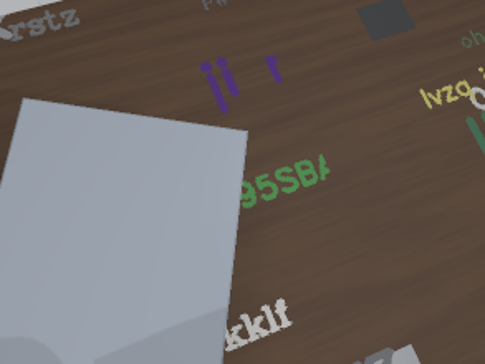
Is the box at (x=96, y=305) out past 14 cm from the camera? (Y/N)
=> Y
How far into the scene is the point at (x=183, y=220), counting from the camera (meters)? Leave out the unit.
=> 0.204
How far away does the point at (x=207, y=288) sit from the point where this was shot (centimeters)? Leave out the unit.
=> 19.8
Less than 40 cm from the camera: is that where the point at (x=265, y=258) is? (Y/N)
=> Y
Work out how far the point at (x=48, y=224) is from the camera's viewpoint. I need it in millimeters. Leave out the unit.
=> 198
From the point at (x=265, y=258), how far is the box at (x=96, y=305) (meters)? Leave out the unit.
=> 0.117
